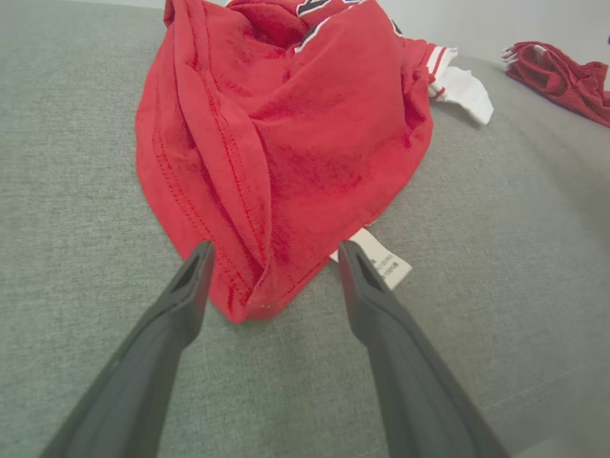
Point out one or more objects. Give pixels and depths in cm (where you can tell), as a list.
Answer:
- garment [284,139]: 16.3 cm
- white label [382,261]

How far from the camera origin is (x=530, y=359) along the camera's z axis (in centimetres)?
16.6

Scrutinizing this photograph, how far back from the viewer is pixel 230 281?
0.419 feet

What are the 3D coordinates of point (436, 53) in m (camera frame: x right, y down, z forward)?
(0.131, -0.176, 0.317)

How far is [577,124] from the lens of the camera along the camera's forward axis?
1.215 ft

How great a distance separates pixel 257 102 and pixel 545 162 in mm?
251

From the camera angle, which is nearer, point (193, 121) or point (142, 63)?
point (193, 121)

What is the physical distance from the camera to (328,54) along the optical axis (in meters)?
0.186

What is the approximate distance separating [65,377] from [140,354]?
0.058 meters

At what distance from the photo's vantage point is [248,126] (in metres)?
0.148

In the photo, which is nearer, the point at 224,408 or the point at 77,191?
the point at 224,408

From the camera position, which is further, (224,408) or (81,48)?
(81,48)

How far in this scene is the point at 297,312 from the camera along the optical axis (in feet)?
0.436

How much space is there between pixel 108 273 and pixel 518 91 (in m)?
0.487

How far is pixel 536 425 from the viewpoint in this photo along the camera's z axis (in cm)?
15.0

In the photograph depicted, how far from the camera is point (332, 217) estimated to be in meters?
0.163

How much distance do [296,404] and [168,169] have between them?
117mm

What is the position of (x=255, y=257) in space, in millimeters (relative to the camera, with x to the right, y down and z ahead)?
(-21, 12, 133)
